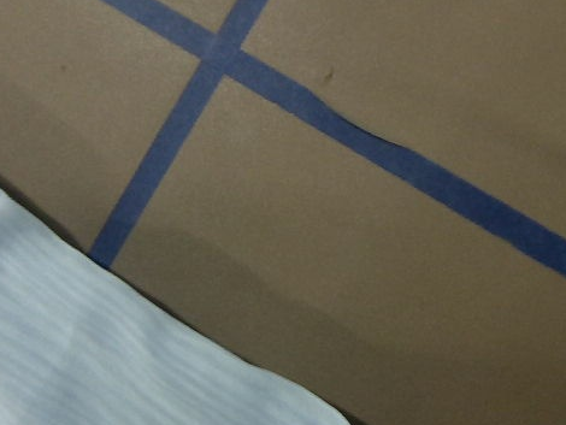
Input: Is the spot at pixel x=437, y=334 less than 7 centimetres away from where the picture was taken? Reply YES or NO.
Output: NO.
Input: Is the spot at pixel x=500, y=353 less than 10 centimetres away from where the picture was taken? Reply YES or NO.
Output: NO.
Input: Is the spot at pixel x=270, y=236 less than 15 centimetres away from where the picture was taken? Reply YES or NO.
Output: NO.
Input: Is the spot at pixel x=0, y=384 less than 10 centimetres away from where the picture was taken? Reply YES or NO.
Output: NO.
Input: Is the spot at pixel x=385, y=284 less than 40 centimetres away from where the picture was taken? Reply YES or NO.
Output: YES.
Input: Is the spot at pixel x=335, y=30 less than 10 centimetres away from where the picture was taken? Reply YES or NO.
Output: NO.
